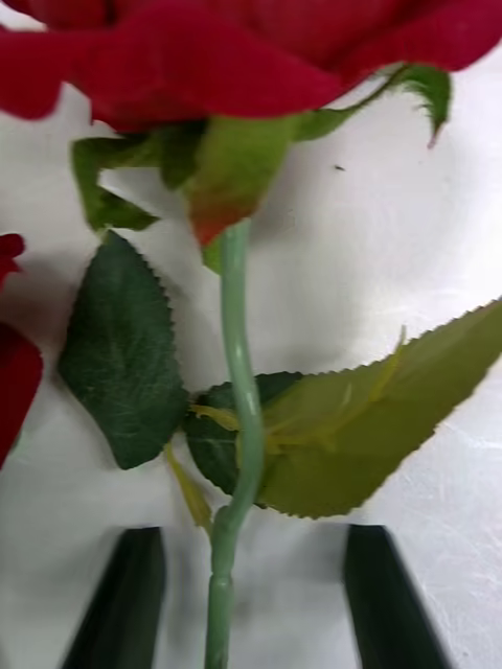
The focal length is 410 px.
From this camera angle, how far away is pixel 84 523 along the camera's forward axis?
0.105 meters

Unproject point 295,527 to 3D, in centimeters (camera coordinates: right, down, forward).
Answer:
(1.3, 4.8, 10.3)

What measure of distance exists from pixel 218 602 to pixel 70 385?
0.061 m

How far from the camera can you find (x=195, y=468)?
0.103 m

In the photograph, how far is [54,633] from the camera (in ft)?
0.345

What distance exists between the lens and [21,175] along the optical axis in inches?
4.12

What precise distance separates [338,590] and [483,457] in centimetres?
5.0

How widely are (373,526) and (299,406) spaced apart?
37 mm

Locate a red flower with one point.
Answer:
[241,63]

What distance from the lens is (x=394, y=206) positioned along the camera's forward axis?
102 mm

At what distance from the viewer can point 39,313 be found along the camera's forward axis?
10.5 centimetres

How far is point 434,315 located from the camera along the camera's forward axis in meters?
0.102

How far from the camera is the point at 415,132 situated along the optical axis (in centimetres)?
10.2

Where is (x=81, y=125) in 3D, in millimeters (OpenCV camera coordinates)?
(-42, -54, 104)

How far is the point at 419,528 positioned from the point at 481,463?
2.2cm
